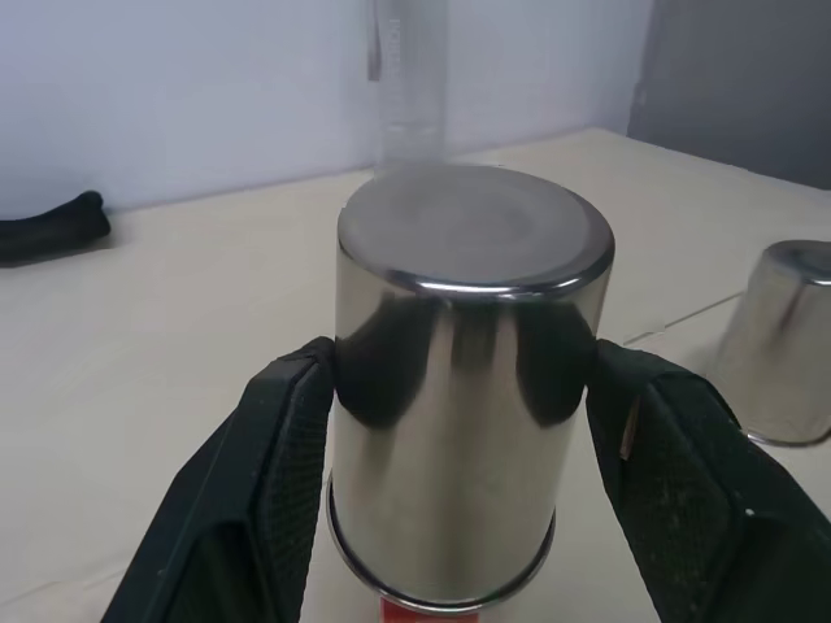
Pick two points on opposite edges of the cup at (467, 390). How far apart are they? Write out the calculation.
True span ≈ 4.6 cm
Edge pixels: (335, 385), (580, 395)
Span in the image = √((580 − 335)² + (395 − 385)²) = 245 px
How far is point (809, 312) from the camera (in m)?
0.21
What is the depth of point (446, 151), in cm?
62.0
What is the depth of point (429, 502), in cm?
9.3
